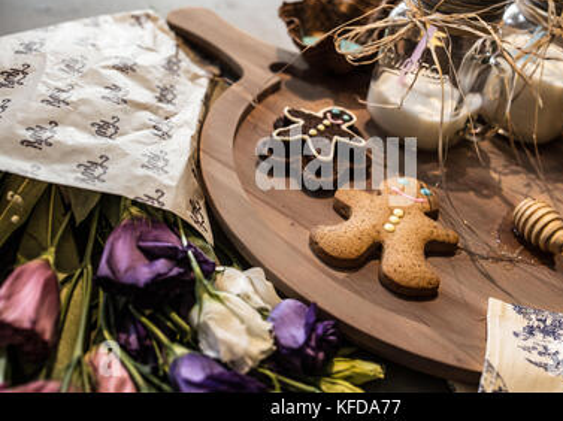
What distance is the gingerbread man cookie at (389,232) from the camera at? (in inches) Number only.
24.0

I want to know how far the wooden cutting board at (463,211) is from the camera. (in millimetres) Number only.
665

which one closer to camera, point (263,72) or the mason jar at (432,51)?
mason jar at (432,51)

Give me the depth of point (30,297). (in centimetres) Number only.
51.0

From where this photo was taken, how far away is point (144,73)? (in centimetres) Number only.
66.6

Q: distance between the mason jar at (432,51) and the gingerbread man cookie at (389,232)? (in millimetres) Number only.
127

